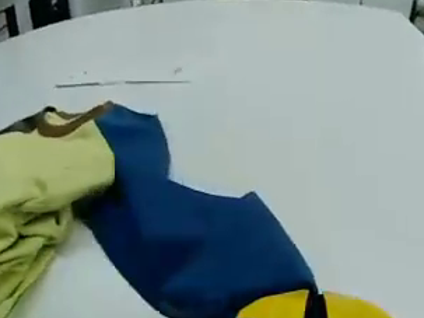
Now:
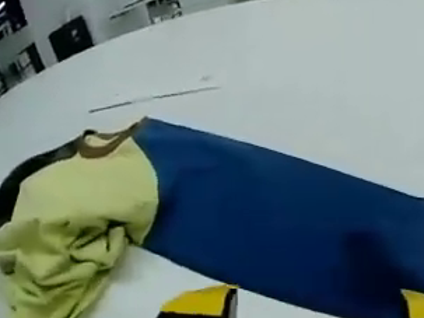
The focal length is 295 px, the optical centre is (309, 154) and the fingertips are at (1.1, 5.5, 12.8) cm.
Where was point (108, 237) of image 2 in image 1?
[57, 217]
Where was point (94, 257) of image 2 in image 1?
[42, 231]
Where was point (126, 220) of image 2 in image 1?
[76, 204]
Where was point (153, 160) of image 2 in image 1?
[112, 146]
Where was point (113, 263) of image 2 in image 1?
[59, 239]
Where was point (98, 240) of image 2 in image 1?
[47, 217]
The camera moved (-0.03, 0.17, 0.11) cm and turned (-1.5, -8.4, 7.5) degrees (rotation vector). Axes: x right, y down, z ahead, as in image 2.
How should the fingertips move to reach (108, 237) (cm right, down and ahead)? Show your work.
Match in image 1: (57, 217)
Lens distortion: too large to triangulate
Depth: about 19.7 cm
Right of the camera: about -16.7 cm
Down from the camera: about 6.9 cm
From the fingertips = (right, down, depth) - fingertips = (-16.7, 6.9, 19.7) - (1.1, 5.5, 12.8) = (-17.8, 1.4, 6.9) cm
Between the fingers? no
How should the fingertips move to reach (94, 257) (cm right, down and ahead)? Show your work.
Match in image 1: (42, 231)
Lens distortion: too large to triangulate
Depth: about 18.5 cm
Right of the camera: about -17.7 cm
Down from the camera: about 8.5 cm
From the fingertips = (right, down, depth) - fingertips = (-17.7, 8.5, 18.5) - (1.1, 5.5, 12.8) = (-18.8, 3.0, 5.7) cm
Between the fingers? no
